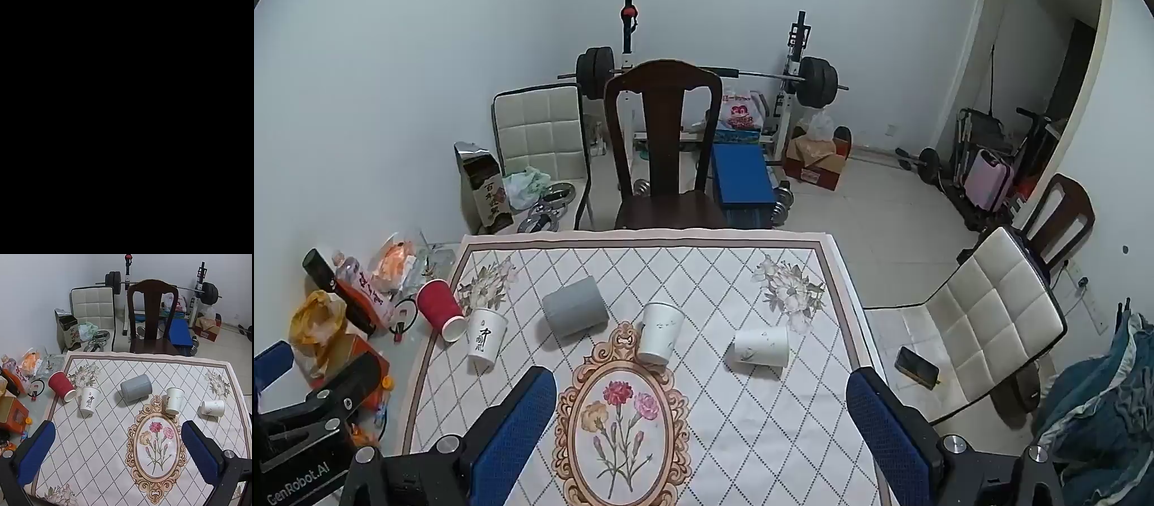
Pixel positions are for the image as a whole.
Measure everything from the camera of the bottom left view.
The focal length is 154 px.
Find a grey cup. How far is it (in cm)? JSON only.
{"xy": [135, 387], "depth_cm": 54.5}
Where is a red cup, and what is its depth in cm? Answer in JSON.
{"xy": [61, 386], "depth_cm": 56.9}
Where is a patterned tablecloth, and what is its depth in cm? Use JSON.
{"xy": [106, 444], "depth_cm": 49.1}
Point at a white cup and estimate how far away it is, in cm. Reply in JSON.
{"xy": [174, 400], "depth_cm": 52.3}
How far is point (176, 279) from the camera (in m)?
1.75
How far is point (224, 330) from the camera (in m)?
2.17
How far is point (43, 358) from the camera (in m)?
0.73
